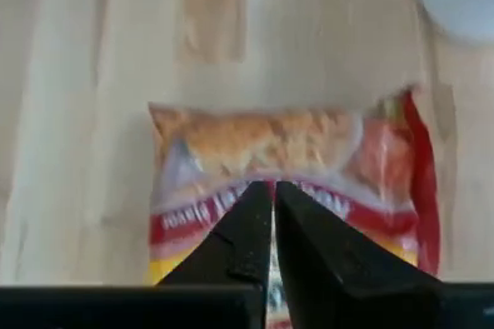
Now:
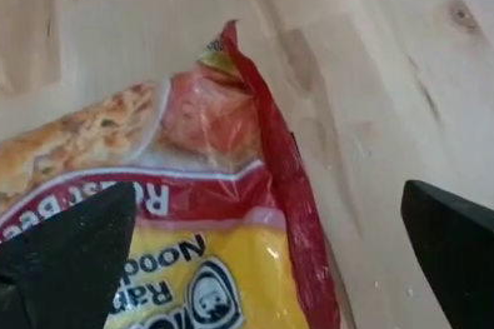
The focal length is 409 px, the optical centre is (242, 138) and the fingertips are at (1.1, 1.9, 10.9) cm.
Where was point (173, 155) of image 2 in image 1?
[357, 183]
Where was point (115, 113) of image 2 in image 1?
[314, 131]
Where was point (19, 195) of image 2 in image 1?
[238, 173]
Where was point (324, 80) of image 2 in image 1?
[458, 136]
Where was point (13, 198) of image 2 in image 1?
[233, 174]
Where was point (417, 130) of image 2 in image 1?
out of view
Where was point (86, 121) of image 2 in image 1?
[293, 132]
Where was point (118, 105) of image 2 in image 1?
[316, 125]
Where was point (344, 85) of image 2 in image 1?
[472, 146]
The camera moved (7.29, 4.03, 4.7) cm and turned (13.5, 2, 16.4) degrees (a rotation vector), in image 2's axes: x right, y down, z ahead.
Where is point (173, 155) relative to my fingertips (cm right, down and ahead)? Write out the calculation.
In image 1: (357, 183)
Lens distortion: small
Without the rotation = (357, 183) rotated by (-13.5, -2, -16.4) degrees = (369, 248)
Disparity in x = 369 - 173 = 196 px
Pixels from centre = 369 - 242 = 127 px
Depth = (focal length * move right - pixels from centre * move ahead) / disparity = (409 * 7.29 - 127 * 4.7) / 196 = (2981.61 - 596.9) / 196 = 2384.71 / 196 = 12.2 cm
Right of the camera = (x - centre x) * depth / focal length = (173 - 242) * 12.2 / 409 = -2.1 cm
Down from the camera = (y - centre y) * depth / focal length = (155 - 138) * 12.2 / 409 = 0.5 cm
Offset = (right, down, depth) - fingertips = (-2.1, 0.5, 12.2) - (1.1, 1.9, 10.9) = (-3.2, -1.4, 1.3) cm
Between the fingers? no
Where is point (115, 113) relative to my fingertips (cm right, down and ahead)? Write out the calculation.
In image 1: (314, 131)
Lens distortion: small
Without the rotation = (314, 131) rotated by (-13.5, -2, -16.4) degrees = (310, 209)
Disparity in x = 310 - 115 = 195 px
Pixels from centre = 310 - 242 = 68 px
Depth = (focal length * move right - pixels from centre * move ahead) / disparity = (409 * 7.29 - 68 * 4.7) / 195 = (2981.61 - 319.6) / 195 = 2662.01 / 195 = 13.7 cm
Right of the camera = (x - centre x) * depth / focal length = (115 - 242) * 13.7 / 409 = -4.3 cm
Down from the camera = (y - centre y) * depth / focal length = (113 - 138) * 13.7 / 409 = -0.8 cm
Offset = (right, down, depth) - fingertips = (-4.3, -0.8, 13.7) - (1.1, 1.9, 10.9) = (-5.4, -2.7, 2.8) cm
Between the fingers? no
